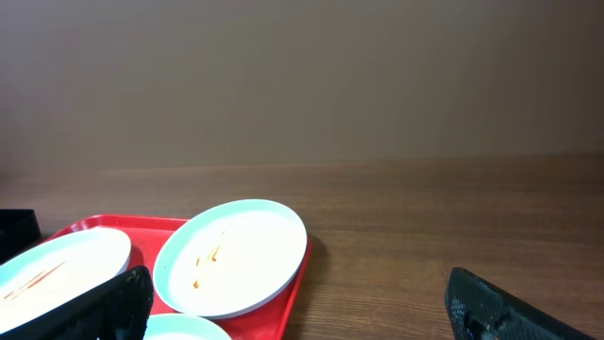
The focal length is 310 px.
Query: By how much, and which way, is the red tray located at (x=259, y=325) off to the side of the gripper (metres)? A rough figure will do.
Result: It comes to 0.04 metres to the left.
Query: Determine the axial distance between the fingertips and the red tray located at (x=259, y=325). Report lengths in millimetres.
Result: Close to 133 millimetres.
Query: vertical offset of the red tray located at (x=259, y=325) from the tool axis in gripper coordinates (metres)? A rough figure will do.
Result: Shift 0.19 metres down.
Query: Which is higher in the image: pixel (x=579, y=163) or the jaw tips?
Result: Pixel (x=579, y=163) is higher in the image.
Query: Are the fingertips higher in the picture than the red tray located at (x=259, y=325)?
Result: Yes.
